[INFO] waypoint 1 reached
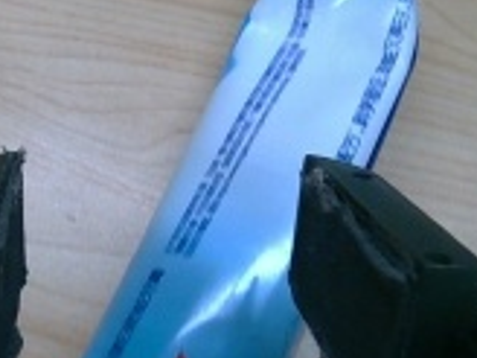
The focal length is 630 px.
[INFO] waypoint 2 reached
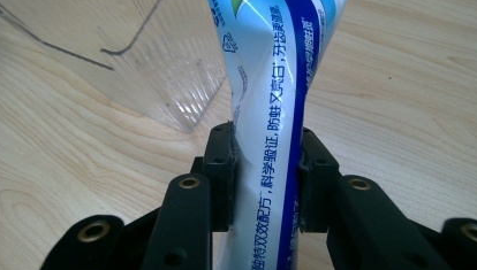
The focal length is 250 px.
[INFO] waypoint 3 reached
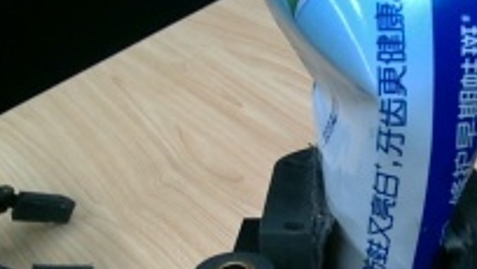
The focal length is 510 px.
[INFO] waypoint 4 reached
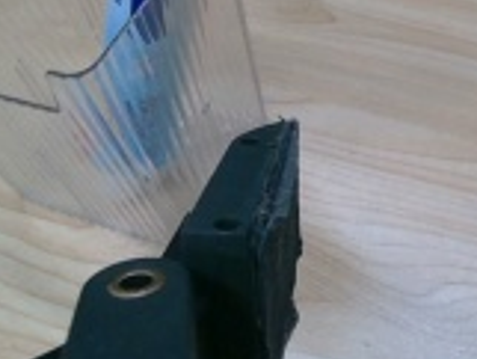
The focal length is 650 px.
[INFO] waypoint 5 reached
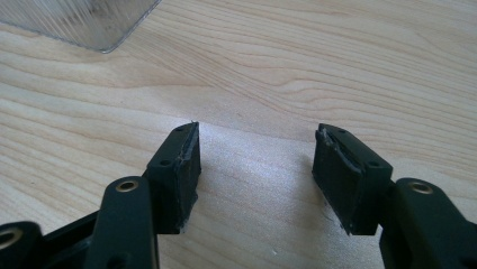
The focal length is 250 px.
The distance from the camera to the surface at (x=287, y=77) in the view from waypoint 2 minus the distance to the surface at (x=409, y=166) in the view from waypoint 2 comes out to -0.108 m.
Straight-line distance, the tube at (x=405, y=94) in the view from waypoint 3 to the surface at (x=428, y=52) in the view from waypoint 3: 0.006 m.
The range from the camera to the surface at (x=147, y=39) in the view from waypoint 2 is 0.122 m.
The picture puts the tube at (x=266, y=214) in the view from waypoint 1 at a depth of 0.132 m.
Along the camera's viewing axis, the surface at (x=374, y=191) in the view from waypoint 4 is 0.277 m out.
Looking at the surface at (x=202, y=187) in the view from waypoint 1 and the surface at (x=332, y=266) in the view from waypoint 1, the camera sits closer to the surface at (x=332, y=266) in the view from waypoint 1.
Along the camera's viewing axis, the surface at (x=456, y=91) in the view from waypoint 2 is 0.194 m out.
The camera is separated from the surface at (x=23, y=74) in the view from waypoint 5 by 0.136 m.
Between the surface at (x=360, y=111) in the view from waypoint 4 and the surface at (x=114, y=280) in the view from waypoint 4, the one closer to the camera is the surface at (x=114, y=280) in the view from waypoint 4.
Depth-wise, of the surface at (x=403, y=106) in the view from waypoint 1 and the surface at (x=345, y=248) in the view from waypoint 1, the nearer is the surface at (x=345, y=248) in the view from waypoint 1.
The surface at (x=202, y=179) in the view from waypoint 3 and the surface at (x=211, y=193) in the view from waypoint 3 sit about 0.019 m from each other.
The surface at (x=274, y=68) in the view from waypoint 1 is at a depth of 0.156 m.
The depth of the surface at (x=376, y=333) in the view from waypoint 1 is 0.081 m.
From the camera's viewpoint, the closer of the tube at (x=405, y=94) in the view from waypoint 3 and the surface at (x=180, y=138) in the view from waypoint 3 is the tube at (x=405, y=94) in the view from waypoint 3.
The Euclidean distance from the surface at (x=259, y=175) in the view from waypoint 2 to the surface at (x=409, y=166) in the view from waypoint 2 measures 0.156 m.
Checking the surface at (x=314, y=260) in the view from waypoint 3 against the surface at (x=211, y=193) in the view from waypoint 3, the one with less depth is the surface at (x=314, y=260) in the view from waypoint 3.
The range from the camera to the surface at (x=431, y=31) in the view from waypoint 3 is 0.060 m.
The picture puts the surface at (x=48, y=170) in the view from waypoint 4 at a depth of 0.279 m.
